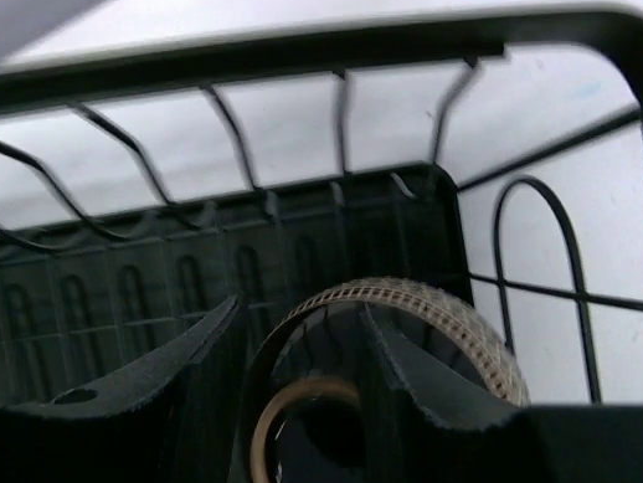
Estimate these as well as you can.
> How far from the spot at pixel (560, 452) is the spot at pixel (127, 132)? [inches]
10.8 in
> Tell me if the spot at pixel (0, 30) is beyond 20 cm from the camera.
Yes
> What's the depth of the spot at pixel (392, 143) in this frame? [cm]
27.4 cm
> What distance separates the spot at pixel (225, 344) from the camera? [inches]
4.4 in
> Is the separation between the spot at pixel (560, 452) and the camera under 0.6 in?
No
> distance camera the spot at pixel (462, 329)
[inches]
6.2 in
